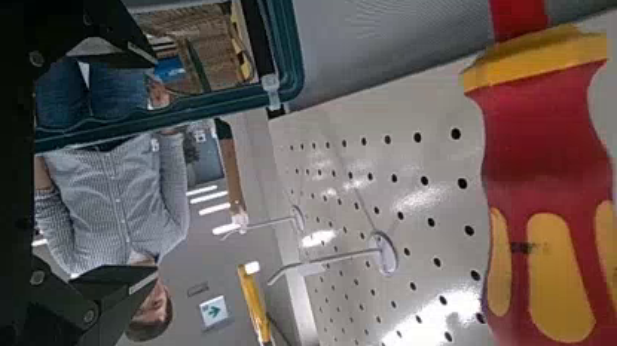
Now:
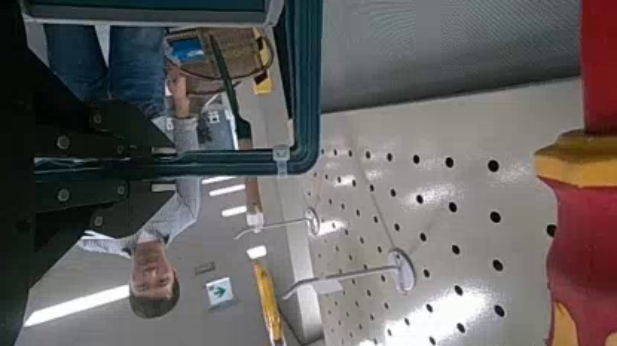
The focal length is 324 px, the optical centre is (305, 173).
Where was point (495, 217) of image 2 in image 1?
[462, 183]
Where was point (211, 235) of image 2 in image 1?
[203, 253]
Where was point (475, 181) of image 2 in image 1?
[441, 152]
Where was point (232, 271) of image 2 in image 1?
[225, 288]
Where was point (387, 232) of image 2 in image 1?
[368, 217]
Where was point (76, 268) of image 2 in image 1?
hidden
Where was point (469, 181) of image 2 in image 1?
[436, 153]
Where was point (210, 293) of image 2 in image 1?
[204, 313]
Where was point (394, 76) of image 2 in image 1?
[364, 66]
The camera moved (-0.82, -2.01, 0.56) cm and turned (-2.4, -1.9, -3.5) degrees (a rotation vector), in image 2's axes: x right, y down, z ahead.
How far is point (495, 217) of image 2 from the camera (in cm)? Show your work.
Same point in image 1: (462, 183)
Lens distortion: small
Without the rotation = (462, 183) rotated by (2.4, 1.9, 3.5) degrees = (475, 180)
Parallax in y = 180 - 217 = -37 px
Pixels from centre = 180 - 173 = 7 px
Depth = (focal length * move down - pixels from centre * move ahead) / parallax = (324 * (-2.01) - 7 * 0.56) / (-37) = (-651.24 - 3.92) / (-37) = -655.16 / (-37) = 17.7 cm
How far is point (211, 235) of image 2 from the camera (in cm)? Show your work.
Same point in image 1: (203, 253)
Lens distortion: small
Without the rotation = (203, 253) rotated by (2.4, 1.9, 3.5) degrees = (211, 232)
Parallax in y = 232 - 235 = -3 px, too small to triangulate
Depth ~ 350.3 cm
